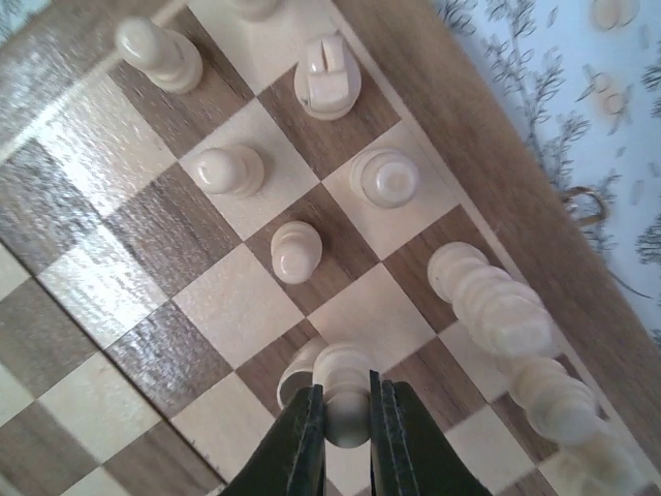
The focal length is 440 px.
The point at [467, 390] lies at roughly 14 centimeters from the camera.
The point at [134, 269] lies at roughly 14 centimeters from the camera.
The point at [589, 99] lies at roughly 15 centimeters from the camera.
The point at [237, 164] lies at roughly 11 centimeters from the camera.
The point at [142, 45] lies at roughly 10 centimeters from the camera.
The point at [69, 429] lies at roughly 15 centimeters from the camera.
